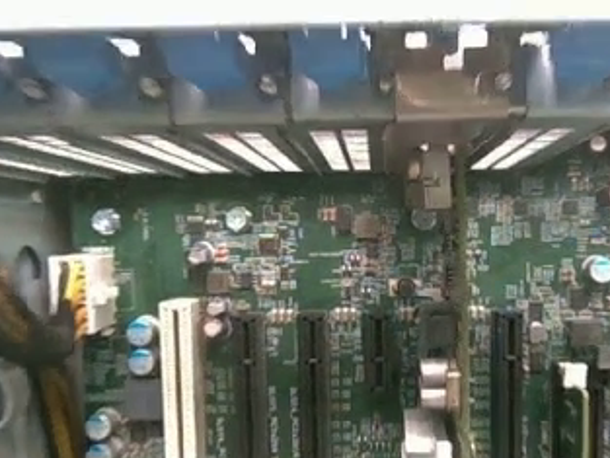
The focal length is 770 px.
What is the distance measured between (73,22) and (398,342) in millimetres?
166

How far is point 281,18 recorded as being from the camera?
9.7 centimetres

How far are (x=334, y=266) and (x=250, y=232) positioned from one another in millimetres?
28

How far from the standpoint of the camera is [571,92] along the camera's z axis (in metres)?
0.133

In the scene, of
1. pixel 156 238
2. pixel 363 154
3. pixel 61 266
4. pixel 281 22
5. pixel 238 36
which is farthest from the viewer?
pixel 156 238

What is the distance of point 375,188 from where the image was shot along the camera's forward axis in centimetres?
24.4

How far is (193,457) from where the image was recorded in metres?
0.235

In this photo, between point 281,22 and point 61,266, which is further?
point 61,266

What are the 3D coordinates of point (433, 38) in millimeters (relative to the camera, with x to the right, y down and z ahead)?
(22, -32, 132)

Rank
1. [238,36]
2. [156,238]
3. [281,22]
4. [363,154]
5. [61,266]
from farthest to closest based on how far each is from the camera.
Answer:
[156,238], [61,266], [363,154], [238,36], [281,22]

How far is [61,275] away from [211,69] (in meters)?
0.119

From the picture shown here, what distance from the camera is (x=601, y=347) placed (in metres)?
0.220

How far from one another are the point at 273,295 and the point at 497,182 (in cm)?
8.0

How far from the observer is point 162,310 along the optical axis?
237 millimetres

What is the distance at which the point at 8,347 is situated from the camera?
187mm

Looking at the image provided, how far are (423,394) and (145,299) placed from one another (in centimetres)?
10.6

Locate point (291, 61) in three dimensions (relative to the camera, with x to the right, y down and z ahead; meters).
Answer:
(-0.002, -0.027, 0.128)

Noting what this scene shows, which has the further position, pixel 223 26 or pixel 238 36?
pixel 238 36

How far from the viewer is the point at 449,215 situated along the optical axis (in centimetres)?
24.2

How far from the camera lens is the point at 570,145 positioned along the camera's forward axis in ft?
0.568

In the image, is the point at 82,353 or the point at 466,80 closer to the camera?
the point at 466,80

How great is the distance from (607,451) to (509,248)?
0.074m

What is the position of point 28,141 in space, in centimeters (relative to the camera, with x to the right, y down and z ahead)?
(-5.4, -1.7, 16.2)
